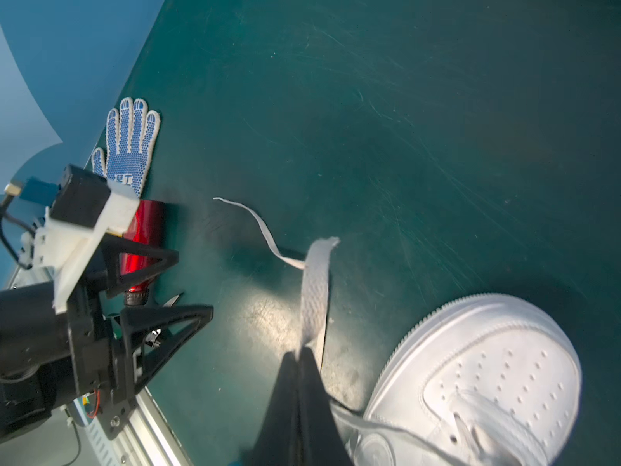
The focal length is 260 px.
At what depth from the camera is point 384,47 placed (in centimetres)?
27.7

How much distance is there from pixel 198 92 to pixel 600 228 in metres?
0.46

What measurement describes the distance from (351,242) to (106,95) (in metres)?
0.51

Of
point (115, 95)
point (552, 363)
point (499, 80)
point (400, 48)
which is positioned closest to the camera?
point (552, 363)

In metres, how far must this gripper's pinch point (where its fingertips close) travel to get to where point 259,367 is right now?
0.25

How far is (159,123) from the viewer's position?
1.266ft

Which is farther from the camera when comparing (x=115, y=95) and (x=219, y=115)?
(x=115, y=95)

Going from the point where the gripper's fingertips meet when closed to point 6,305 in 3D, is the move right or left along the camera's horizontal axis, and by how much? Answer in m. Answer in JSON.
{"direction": "left", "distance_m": 0.204}

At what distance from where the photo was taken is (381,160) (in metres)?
0.28

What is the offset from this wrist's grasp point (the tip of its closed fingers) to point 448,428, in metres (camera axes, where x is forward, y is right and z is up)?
(0.101, 0.102, -0.082)

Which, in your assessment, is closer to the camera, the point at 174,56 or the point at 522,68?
the point at 522,68

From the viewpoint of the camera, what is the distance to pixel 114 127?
1.363 ft

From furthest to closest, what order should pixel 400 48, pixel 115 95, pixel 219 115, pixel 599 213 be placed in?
pixel 115 95, pixel 219 115, pixel 400 48, pixel 599 213

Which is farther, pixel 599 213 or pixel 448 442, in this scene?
pixel 599 213

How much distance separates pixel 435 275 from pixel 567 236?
0.10 meters

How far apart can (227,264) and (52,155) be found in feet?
1.41

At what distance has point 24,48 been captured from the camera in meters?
0.34

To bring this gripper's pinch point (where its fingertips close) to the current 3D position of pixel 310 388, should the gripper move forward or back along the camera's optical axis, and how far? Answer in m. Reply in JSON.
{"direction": "back", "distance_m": 0.021}

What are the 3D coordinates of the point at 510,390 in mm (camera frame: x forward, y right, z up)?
(190, 130, -96)

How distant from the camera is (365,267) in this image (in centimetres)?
27.9

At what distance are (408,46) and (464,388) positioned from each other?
0.964ft

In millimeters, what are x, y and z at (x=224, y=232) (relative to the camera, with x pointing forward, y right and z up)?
(340, -114, 2)

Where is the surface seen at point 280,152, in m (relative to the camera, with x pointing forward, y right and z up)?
(0.316, -0.039, 0.095)

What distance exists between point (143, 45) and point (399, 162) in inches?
19.19

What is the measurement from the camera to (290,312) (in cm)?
30.6

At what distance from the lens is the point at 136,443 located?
0.38 m

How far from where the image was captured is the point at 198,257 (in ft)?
1.16
